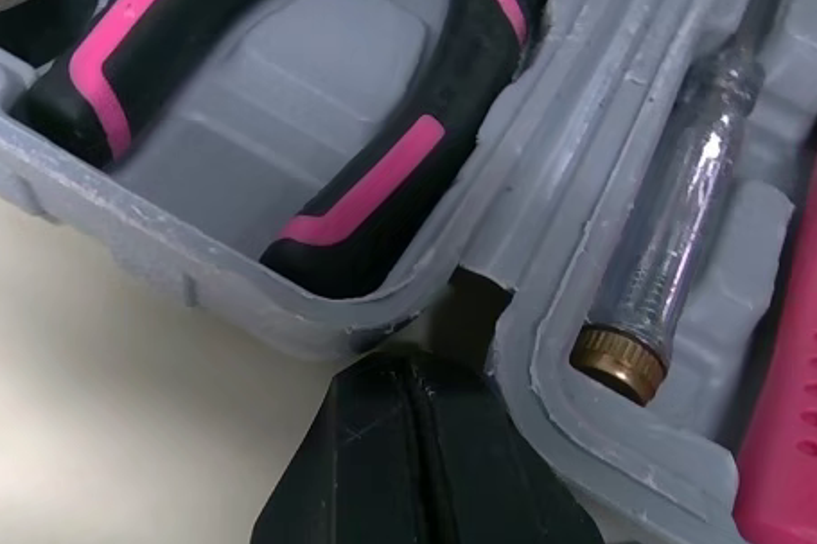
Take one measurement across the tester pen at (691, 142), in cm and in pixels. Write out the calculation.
Physical size ~ 1.2 cm
Opposite edges: (663, 132), (735, 158)
Size in the image = sqrt((735 - 663)**2 + (158 - 132)**2) = 77 px
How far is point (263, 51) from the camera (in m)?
0.112
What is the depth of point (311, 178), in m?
0.106
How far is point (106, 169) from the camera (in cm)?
10.1
